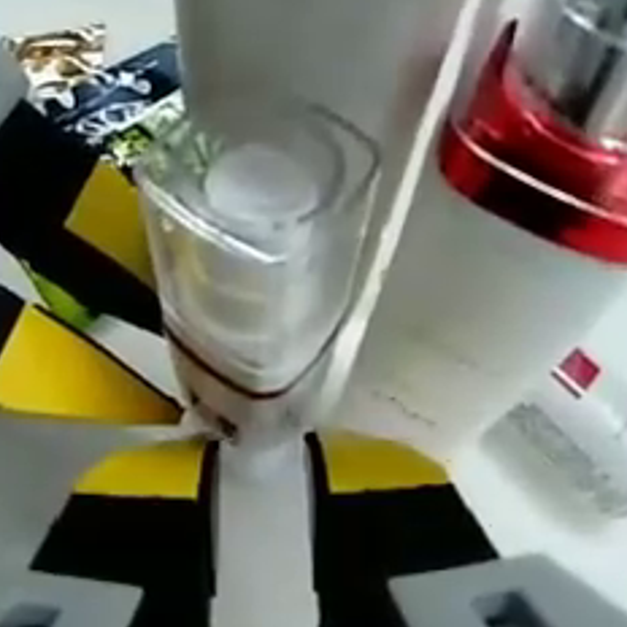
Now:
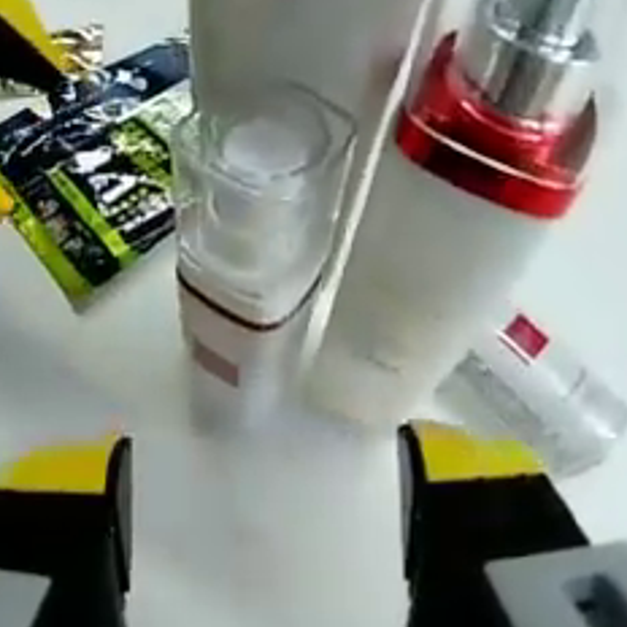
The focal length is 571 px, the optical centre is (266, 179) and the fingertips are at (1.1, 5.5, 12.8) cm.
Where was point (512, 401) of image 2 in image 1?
[559, 439]
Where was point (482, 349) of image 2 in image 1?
[533, 391]
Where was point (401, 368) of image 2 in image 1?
[438, 421]
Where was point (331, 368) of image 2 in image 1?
[352, 422]
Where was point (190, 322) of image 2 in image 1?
[186, 378]
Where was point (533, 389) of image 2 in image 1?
[585, 427]
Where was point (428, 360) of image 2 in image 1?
[472, 412]
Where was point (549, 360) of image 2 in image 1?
[602, 393]
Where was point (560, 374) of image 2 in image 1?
[614, 408]
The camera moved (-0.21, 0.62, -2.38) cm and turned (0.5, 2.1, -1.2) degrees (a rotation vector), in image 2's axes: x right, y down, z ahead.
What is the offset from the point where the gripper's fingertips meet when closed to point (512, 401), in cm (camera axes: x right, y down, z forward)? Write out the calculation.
Match in image 1: (559, 439)
Lens distortion: too large to triangulate
Estimated depth ≈ 17.0 cm
Right of the camera ≈ 8.3 cm
Down from the camera ≈ 7.5 cm
Offset = (right, down, depth) - fingertips = (8.3, 7.5, 17.0) - (1.1, 5.5, 12.8) = (7.2, 2.0, 4.2) cm
Between the fingers? no
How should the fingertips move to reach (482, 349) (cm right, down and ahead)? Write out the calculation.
Match in image 1: (533, 391)
Lens distortion: too large to triangulate
Estimated depth ≈ 17.6 cm
Right of the camera ≈ 7.2 cm
Down from the camera ≈ 5.7 cm
Offset = (right, down, depth) - fingertips = (7.2, 5.7, 17.6) - (1.1, 5.5, 12.8) = (6.1, 0.2, 4.8) cm
Between the fingers? no
